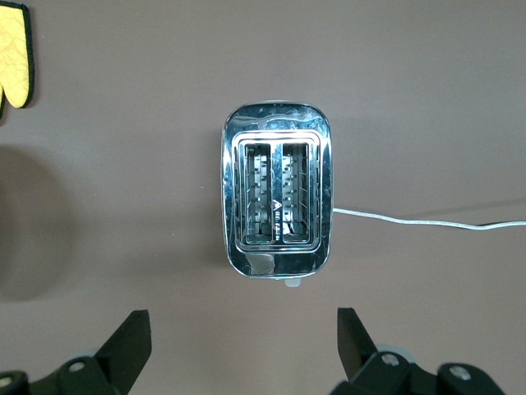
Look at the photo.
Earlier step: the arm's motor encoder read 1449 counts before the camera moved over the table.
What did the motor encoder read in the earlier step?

1449 counts

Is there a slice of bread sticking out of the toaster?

No, there is no bread sticking out of the toaster.

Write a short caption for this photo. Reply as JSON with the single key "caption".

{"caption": "A shiny two-slot toaster on a plain surface, seen from above between two black gripper fingers"}

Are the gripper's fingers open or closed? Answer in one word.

Open

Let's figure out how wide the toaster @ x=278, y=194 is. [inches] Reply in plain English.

The toaster @ x=278, y=194: about 6.1 inches.

